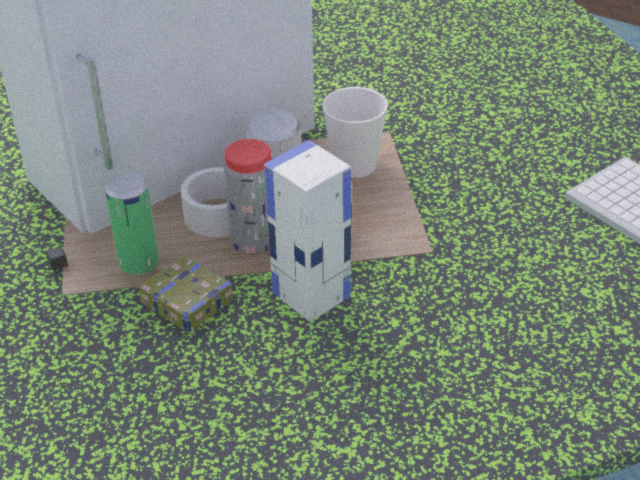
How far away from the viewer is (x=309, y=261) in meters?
1.284

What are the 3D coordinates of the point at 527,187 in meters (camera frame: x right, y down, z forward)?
(0.296, -0.075, 1.549)

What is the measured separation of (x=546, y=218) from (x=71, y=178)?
25.36 inches

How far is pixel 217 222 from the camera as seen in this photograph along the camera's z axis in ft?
4.778

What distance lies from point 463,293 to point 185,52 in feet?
1.571

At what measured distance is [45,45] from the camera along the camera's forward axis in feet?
4.255

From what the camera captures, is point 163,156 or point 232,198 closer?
point 232,198

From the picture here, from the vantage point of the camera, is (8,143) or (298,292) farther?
(8,143)

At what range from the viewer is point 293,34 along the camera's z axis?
5.031ft

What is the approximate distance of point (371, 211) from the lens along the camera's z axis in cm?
150.9

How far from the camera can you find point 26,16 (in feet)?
4.261

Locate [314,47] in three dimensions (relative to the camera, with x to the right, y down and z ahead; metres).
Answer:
(-0.009, -0.329, 1.856)

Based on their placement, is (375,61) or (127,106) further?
(375,61)

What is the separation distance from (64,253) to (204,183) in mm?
220

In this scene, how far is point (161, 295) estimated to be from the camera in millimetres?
1343

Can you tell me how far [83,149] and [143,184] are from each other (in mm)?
110

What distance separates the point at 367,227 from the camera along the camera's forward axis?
1.483 metres
